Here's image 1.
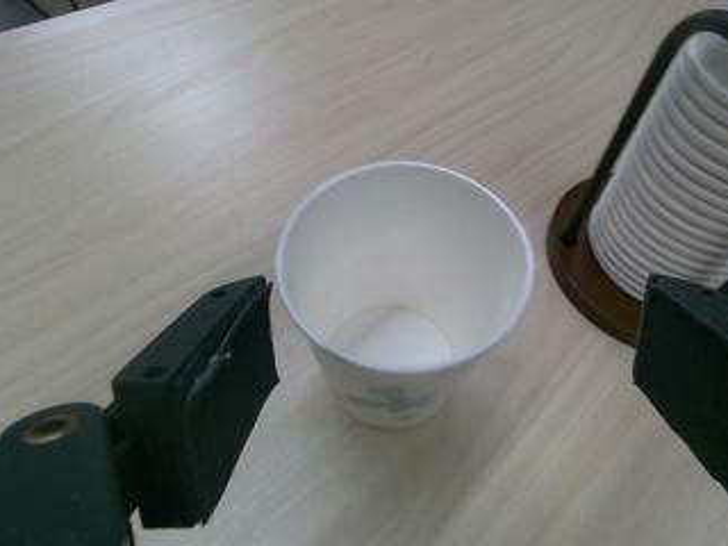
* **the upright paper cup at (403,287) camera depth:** 8.3 in
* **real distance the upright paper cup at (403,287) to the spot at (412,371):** 3.7 in
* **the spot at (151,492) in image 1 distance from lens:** 2.8 in
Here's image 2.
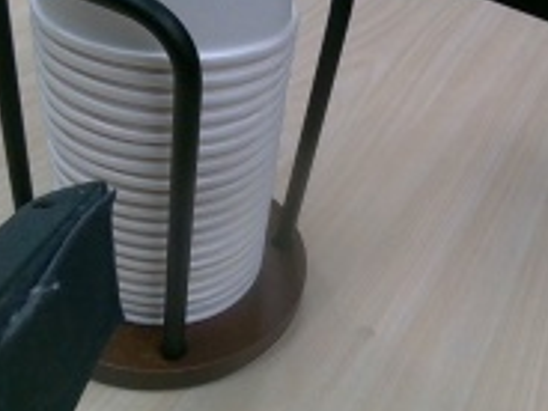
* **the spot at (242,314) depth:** 8.9 in
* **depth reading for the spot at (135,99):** 6.3 in
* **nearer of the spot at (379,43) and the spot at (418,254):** the spot at (418,254)
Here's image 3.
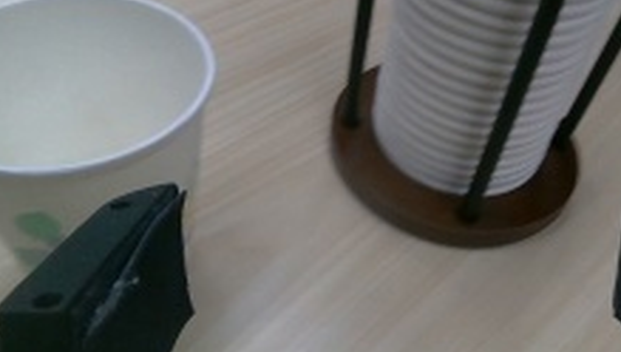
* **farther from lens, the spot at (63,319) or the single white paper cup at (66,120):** the single white paper cup at (66,120)
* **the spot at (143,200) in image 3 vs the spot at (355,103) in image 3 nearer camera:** the spot at (143,200) in image 3
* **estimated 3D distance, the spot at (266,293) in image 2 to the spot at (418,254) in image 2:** 3.2 in
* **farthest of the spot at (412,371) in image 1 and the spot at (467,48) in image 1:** the spot at (467,48) in image 1
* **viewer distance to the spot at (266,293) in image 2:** 9.2 in
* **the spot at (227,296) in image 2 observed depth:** 8.7 in
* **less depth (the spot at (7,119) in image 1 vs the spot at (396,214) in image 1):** the spot at (396,214) in image 1
